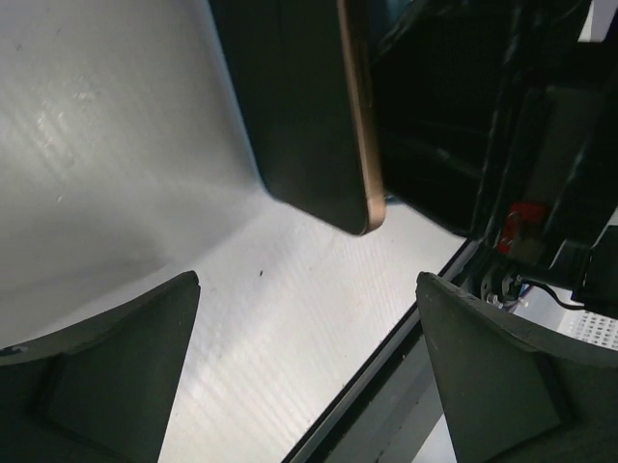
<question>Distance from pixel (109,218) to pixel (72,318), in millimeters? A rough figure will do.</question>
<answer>38mm</answer>
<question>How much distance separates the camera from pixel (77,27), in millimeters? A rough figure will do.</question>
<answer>115mm</answer>
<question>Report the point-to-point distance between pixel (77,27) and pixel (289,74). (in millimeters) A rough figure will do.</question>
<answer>67mm</answer>
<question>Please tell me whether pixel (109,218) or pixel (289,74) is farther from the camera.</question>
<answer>pixel (109,218)</answer>
